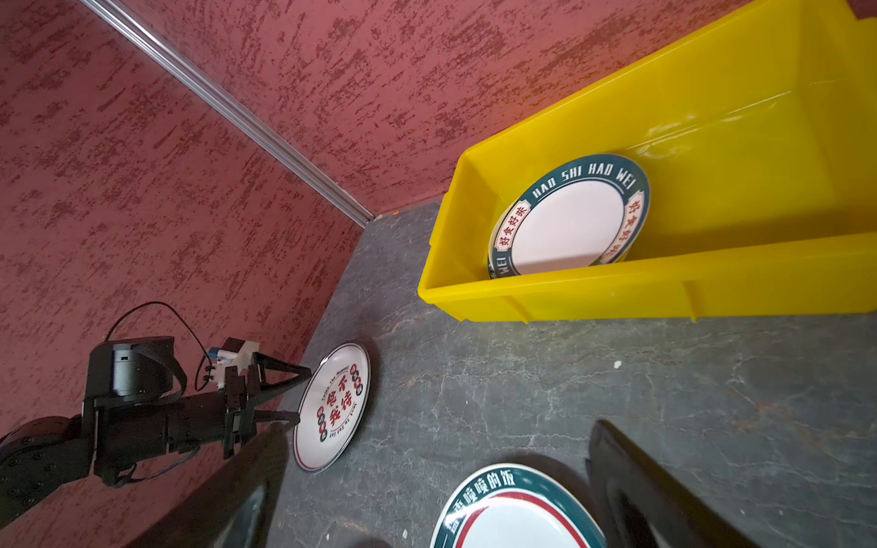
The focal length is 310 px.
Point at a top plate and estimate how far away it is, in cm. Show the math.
Location: (573, 223)
Edge pixels: (498, 222), (649, 203)
Size in pixels = sqrt((649 - 498)**2 + (222 - 203)**2) = 152 px
True size ~ 17.8 cm
Distance = focal length * true size / size in pixels = 310 * 17.8 / 152 = 36.3 cm
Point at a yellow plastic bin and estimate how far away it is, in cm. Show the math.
Location: (741, 115)
Edge pixels: (645, 58), (650, 316)
Size in pixels = sqrt((650 - 645)**2 + (316 - 58)**2) = 258 px
True size ~ 24.3 cm
Distance = focal length * true size / size in pixels = 310 * 24.3 / 258 = 29.2 cm
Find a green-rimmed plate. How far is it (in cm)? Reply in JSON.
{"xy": [509, 507], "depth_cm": 28.0}
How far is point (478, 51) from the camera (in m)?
0.407
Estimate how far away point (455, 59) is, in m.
0.427
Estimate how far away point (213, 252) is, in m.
0.662
